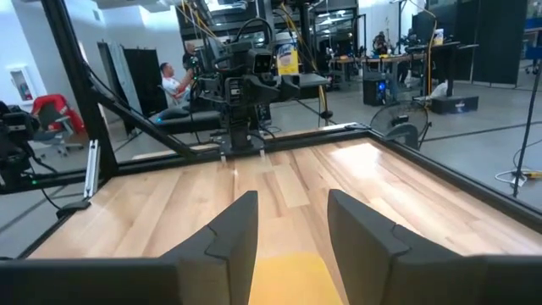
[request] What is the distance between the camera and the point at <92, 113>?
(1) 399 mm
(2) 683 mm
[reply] 2
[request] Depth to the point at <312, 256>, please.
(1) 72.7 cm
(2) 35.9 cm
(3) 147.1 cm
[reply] 2
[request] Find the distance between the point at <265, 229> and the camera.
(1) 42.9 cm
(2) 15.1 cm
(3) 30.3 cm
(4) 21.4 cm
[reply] 1
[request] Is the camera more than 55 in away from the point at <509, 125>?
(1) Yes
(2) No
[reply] 1
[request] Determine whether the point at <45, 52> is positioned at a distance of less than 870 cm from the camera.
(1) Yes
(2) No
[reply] 1
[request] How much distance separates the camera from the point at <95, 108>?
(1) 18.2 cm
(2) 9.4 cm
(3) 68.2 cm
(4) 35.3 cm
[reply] 3
